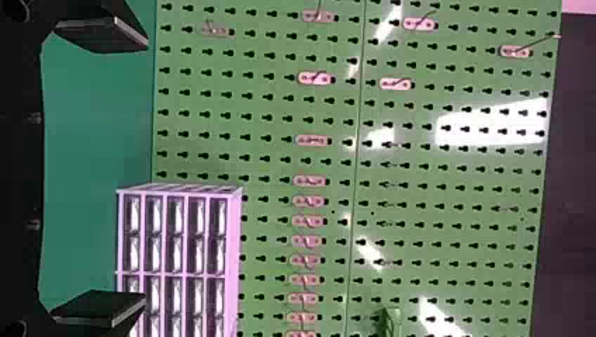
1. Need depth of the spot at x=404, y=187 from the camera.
77.6 centimetres from the camera.
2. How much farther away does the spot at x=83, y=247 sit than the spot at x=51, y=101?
My estimate is 8.2 centimetres.
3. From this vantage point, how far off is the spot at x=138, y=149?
The depth is 66.1 centimetres.
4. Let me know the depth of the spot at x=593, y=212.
Roughly 85.9 centimetres.
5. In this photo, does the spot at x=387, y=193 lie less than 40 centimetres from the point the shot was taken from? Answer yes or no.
No.
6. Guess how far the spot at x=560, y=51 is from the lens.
About 81.6 centimetres from the camera.
